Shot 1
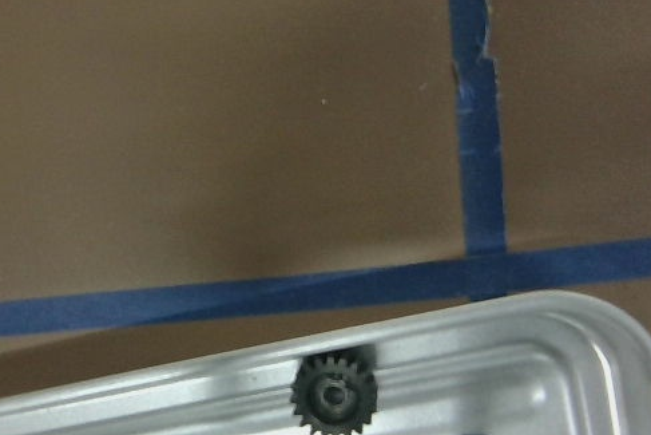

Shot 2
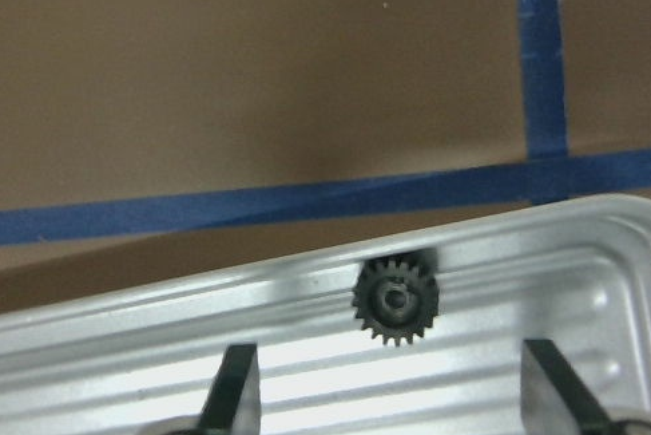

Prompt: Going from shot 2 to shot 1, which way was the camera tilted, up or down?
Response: Up.

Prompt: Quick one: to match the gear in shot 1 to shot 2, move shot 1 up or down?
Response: Up.

